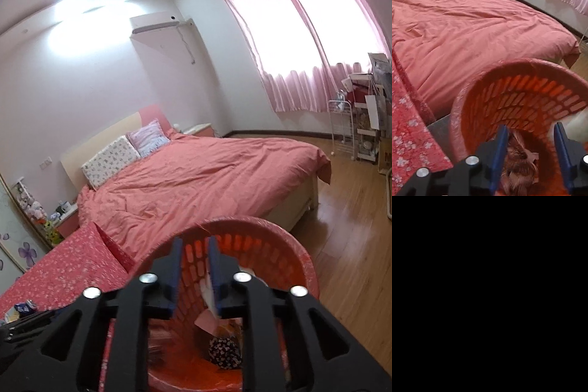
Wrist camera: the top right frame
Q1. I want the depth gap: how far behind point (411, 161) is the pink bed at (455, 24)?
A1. ~0.668m

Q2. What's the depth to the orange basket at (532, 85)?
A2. ~0.328m

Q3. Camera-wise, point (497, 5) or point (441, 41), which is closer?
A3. Point (441, 41)

